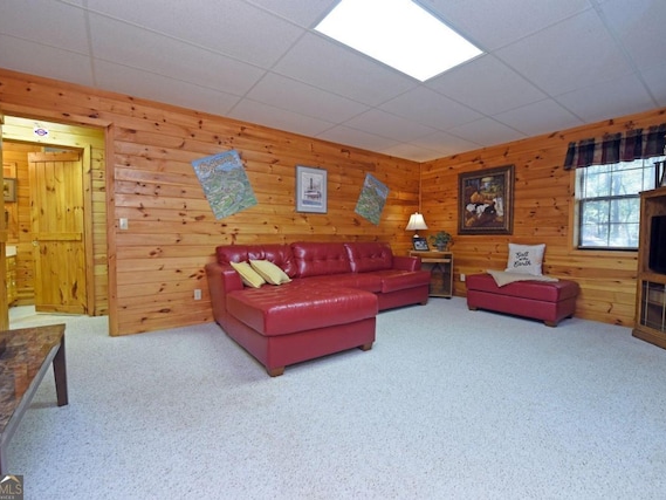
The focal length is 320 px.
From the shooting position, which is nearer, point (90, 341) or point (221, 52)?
point (221, 52)

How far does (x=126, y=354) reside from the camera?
100 inches

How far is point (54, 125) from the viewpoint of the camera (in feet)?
11.4

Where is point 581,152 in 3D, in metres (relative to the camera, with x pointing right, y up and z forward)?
(2.85, 1.12, 3.77)

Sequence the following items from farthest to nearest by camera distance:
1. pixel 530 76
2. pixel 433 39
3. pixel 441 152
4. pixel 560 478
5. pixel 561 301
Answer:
pixel 441 152 > pixel 561 301 > pixel 530 76 > pixel 433 39 > pixel 560 478

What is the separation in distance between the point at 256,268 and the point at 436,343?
6.00 feet

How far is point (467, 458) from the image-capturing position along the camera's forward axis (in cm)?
144

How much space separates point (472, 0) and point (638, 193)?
2.94 meters

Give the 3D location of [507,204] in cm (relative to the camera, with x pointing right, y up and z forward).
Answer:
(240, 63, 448)

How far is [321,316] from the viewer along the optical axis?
2.36 metres

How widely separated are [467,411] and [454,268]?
3.56 meters

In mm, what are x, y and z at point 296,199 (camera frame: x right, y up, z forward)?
(-485, 660, 4170)

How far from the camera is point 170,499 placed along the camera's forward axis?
1173 mm

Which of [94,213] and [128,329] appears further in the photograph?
[94,213]

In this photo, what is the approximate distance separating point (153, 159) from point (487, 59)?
3.04m

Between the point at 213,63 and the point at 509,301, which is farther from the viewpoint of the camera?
the point at 509,301

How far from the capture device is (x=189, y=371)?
2248 millimetres

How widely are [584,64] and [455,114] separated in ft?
3.76

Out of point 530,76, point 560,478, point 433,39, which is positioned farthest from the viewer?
point 530,76

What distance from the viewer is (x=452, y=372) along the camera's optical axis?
2.29m

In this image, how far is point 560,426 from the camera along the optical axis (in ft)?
5.53

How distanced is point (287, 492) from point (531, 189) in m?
4.46

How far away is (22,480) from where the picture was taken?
1.21 meters
